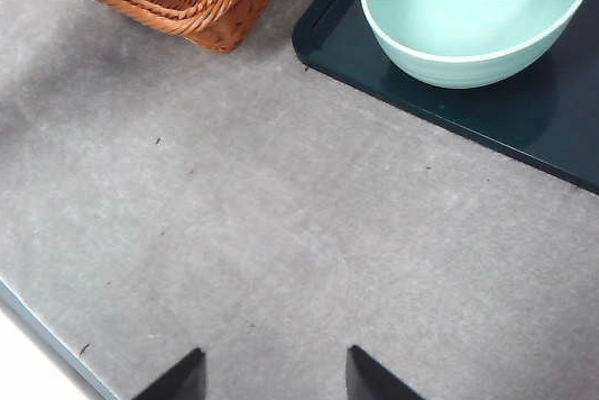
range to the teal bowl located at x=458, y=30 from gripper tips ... 29.4 cm
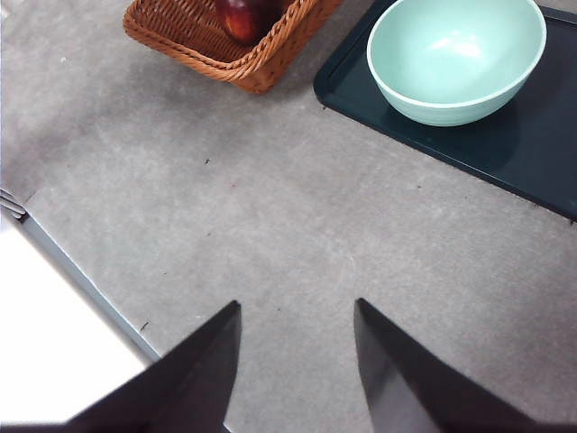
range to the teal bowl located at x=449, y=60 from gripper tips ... 30.9 cm
